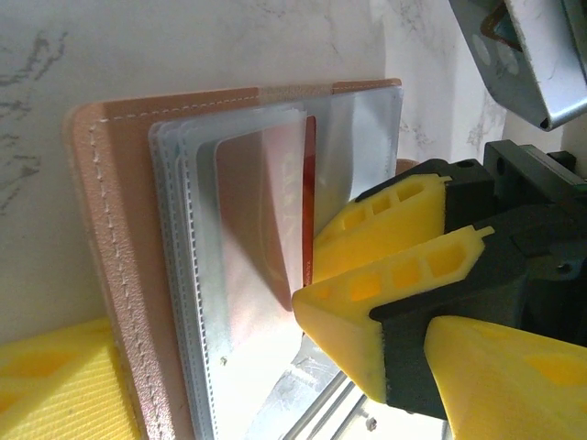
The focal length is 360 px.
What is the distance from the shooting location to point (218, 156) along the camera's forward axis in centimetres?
8.3

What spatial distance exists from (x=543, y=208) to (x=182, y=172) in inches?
3.69

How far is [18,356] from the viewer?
6.9cm

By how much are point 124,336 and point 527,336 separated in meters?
0.09

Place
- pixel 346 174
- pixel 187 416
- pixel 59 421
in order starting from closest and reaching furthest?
pixel 59 421
pixel 187 416
pixel 346 174

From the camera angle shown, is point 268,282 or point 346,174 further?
point 346,174

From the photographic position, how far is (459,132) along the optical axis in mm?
301

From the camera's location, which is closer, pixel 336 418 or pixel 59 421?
pixel 59 421

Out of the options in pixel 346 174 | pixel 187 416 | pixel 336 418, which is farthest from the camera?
pixel 336 418

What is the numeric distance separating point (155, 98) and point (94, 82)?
1.4 cm

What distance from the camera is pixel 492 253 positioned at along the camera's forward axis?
0.295ft

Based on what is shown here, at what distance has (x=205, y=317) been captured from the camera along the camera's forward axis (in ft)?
0.29

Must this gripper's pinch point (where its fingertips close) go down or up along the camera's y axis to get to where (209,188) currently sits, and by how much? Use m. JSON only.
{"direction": "up", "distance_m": 0.037}

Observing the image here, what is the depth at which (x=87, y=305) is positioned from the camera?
83 mm

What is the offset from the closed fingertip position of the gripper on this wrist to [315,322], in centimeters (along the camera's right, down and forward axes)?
(0.6, 0.3, 1.7)

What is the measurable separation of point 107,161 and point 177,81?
0.03 meters

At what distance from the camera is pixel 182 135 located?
0.241 feet

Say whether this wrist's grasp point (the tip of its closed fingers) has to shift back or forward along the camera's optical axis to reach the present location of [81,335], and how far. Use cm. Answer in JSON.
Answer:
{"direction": "back", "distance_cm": 1.9}

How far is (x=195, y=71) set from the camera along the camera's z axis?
9.2 centimetres

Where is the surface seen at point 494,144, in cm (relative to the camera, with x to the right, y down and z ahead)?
(7.7, -2.8, 13.6)

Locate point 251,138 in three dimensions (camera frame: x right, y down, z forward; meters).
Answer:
(-0.010, -0.021, 0.093)

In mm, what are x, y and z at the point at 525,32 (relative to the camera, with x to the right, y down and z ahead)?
(58, -46, 89)

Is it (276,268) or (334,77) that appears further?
(334,77)

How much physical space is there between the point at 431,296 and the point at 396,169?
4.93 inches

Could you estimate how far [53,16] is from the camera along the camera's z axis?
6.6 centimetres

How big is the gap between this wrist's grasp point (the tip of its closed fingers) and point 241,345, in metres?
0.02

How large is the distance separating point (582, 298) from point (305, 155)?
0.09m
